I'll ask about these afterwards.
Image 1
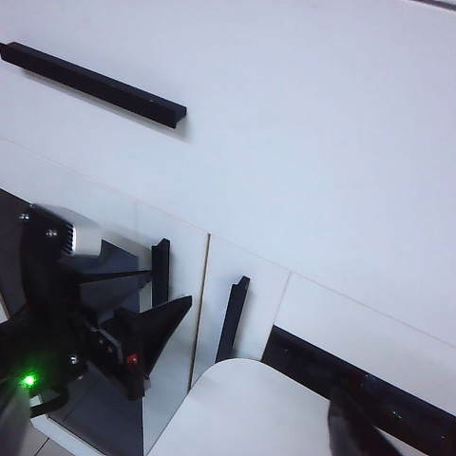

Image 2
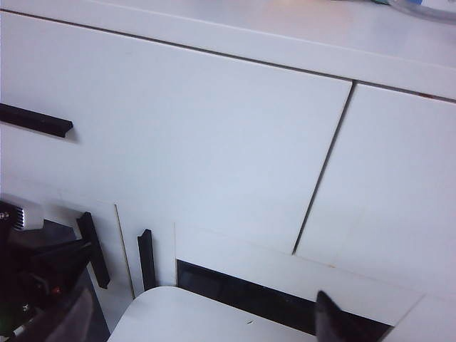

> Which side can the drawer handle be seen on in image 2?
left
